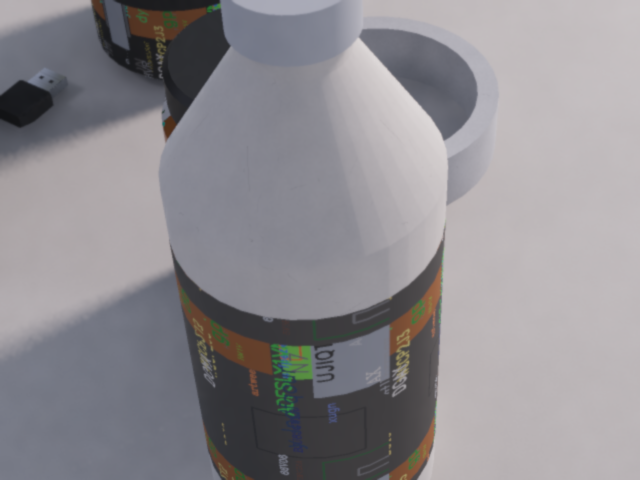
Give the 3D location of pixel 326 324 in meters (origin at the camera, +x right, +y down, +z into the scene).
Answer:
(0.002, 0.020, 0.287)

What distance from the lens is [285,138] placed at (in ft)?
0.870

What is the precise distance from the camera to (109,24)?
49.9 cm

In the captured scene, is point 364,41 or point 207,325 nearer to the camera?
point 207,325

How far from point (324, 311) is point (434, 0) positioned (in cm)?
29.2

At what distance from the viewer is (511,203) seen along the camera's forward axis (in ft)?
1.498

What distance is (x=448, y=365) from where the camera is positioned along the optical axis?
0.406m

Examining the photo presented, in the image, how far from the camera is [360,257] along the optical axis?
0.898 feet

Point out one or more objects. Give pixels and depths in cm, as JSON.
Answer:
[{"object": "plug", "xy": [31, 97], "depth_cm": 49.7}]

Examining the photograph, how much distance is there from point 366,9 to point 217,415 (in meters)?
0.260

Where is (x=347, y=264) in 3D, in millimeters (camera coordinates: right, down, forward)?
(6, 5, 274)

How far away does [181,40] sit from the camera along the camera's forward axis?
36.2 centimetres

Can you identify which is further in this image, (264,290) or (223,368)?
(223,368)

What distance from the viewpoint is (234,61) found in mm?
269

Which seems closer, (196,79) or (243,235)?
(243,235)

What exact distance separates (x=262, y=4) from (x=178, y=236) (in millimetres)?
64

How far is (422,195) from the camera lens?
281 millimetres
